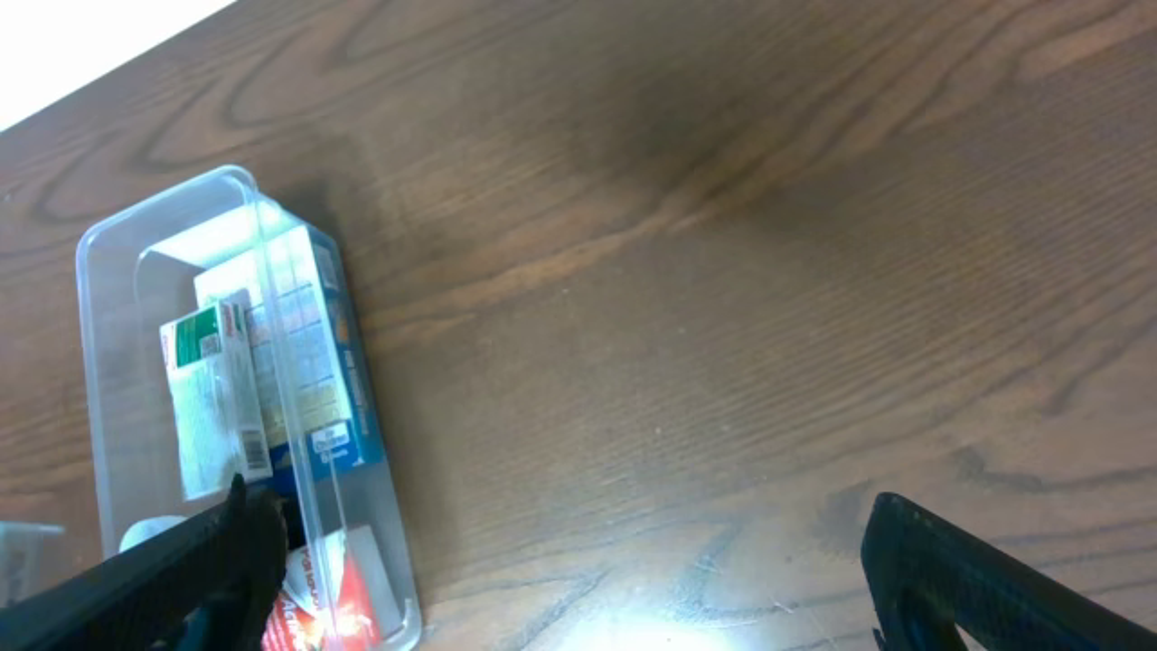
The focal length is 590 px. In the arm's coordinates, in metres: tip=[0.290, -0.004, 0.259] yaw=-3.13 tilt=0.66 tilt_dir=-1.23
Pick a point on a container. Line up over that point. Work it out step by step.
Container: pixel (210, 219)
Spot straight below the gripper: (684, 466)
Gap right in the picture ≈ -0.297 m
Gap up in the picture ≈ 0.155 m
Picture right, in the arm's axes = (cos(yaw), sin(yaw)) = (cos(-3.13), sin(-3.13)) = (-1.000, -0.012)
Picture up, in the arm's axes = (-sin(yaw), cos(yaw)) = (0.012, -1.000)
Move = gap right * picture right + gap up * picture up = -0.297 * (-1.000, -0.012) + 0.155 * (0.012, -1.000) = (0.299, -0.151) m
Goal = tip + move = (0.290, -0.004) + (0.299, -0.151) = (0.589, -0.155) m
Length of the move = sqrt(0.299^2 + (-0.151)^2) = 0.335 m
Lined up before moving (within 0.02 m)? 0.335 >= 0.02, so no
